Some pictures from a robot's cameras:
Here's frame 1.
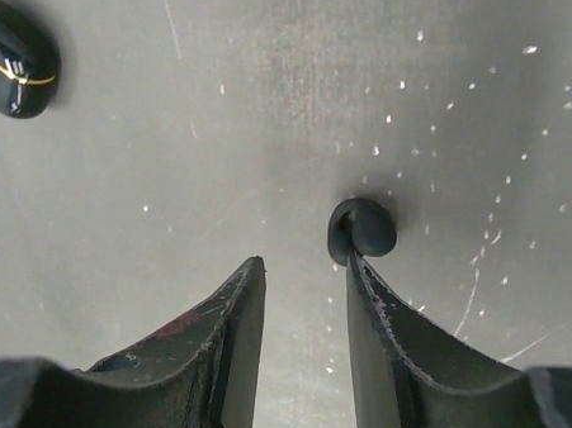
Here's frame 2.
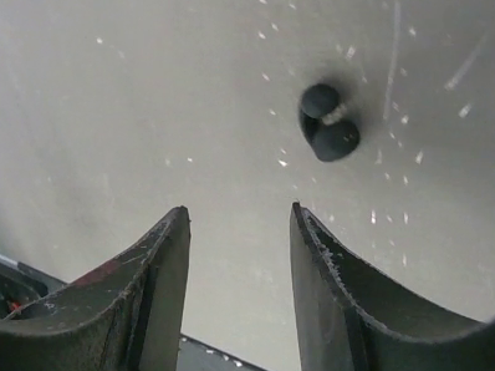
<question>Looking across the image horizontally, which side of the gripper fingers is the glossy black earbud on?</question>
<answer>Right</answer>
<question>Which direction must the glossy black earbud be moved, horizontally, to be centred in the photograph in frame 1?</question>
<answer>Right</answer>
